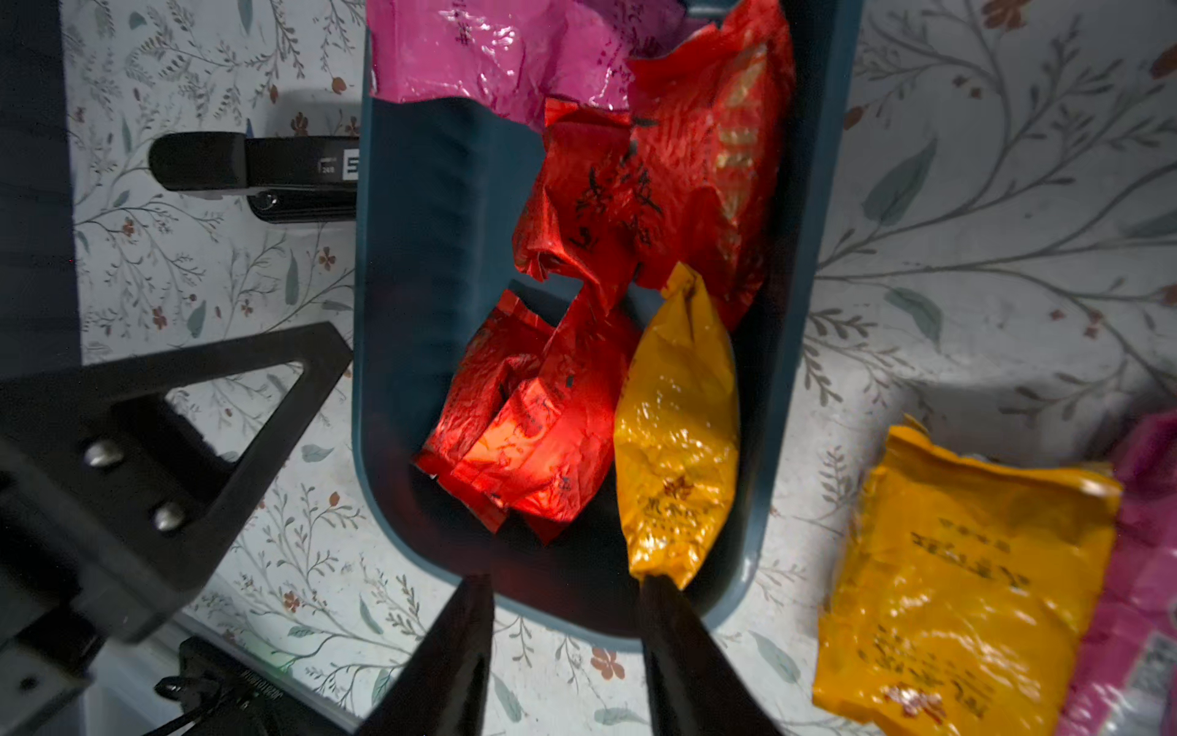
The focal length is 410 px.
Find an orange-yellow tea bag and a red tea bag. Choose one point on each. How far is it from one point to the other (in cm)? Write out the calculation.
Orange-yellow tea bag: pixel (676, 422), depth ≈ 13.9 cm
Red tea bag: pixel (708, 95), depth ≈ 12.0 cm
Gap across the image ≈ 9.2 cm
Depth gap = 13.9 - 12.0 = 1.9 cm
Straight-line distance = √(gap across the image² + depth gap²) = √(9.2² + 1.9²) = 9.4 cm
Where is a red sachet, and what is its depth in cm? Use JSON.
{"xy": [504, 348], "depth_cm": 19.2}
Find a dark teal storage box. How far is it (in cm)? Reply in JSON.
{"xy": [451, 162], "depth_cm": 20.1}
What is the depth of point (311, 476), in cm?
28.9
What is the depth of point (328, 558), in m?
0.291
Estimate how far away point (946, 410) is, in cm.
15.8
